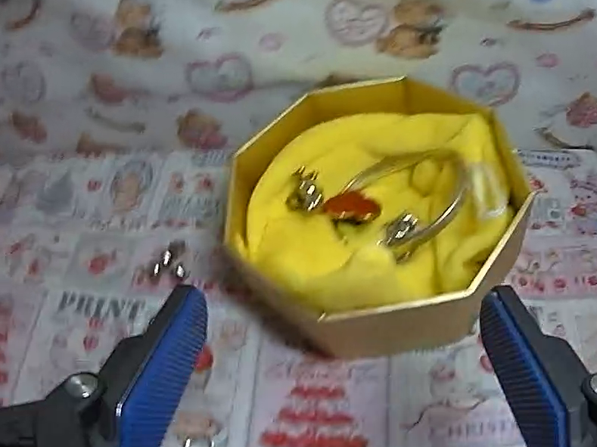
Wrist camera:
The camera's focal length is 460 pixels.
Tell me the distance from the camera to the red charm seen at (349, 207). Measure in centimeters.
20.1 cm
Before I do anything, I need to know how wide the gold box is. Measure in centimeters.
11.7 cm
